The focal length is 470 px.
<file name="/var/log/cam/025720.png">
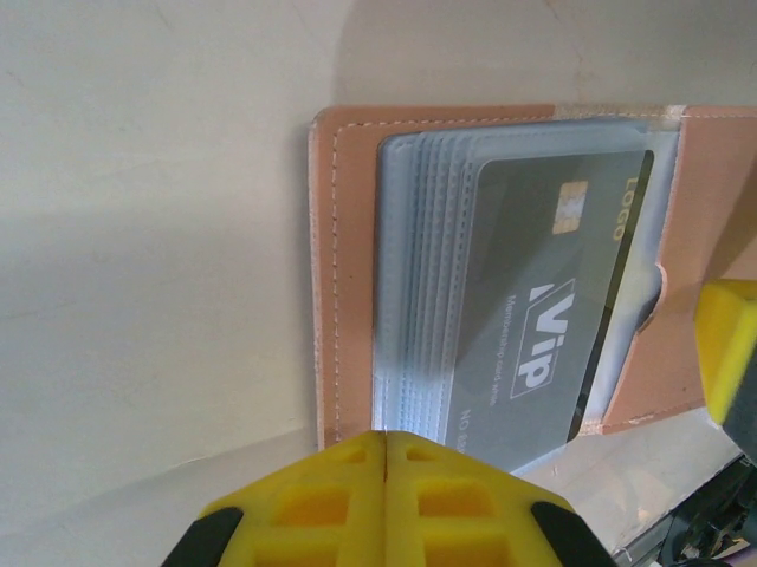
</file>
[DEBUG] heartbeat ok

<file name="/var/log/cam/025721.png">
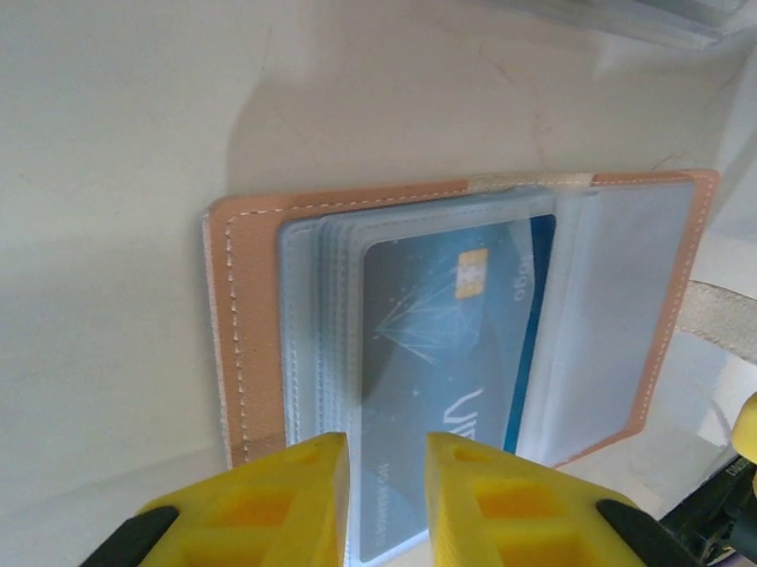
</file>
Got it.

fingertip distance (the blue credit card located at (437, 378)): 2.3 cm
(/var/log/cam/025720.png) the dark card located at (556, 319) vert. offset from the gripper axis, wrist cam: up 1.8 cm
